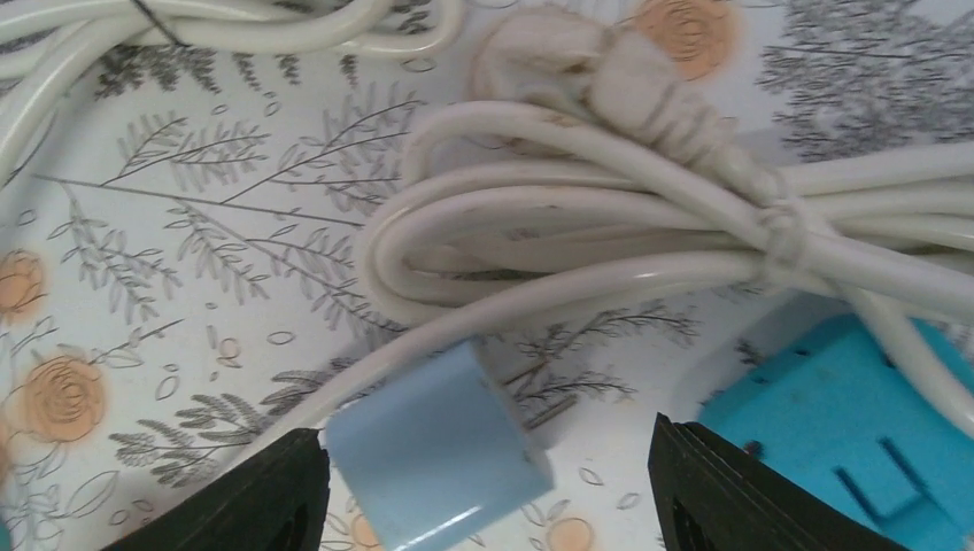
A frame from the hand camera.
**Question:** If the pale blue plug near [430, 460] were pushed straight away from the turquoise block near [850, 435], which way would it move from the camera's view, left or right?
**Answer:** Left.

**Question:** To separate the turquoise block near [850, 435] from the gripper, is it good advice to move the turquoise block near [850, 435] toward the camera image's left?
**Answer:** No.

